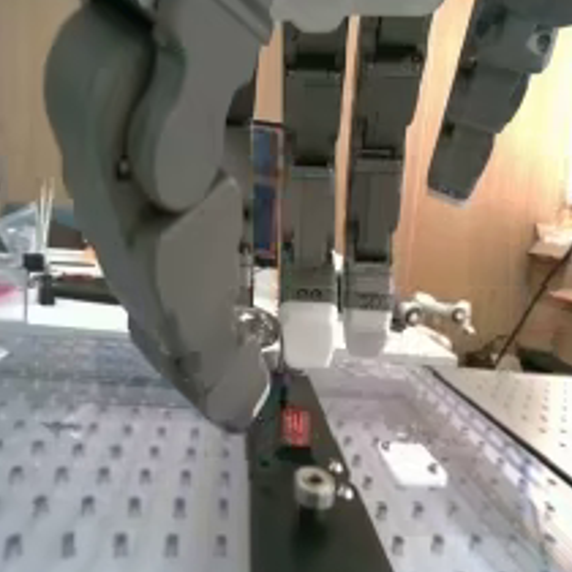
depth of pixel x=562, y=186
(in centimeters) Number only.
305.2
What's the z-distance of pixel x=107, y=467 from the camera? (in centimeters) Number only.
24.1
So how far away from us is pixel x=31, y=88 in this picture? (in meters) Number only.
2.559
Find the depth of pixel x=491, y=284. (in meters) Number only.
2.998
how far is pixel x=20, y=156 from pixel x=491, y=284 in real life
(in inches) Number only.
141.2
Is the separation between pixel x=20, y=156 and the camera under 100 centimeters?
No.
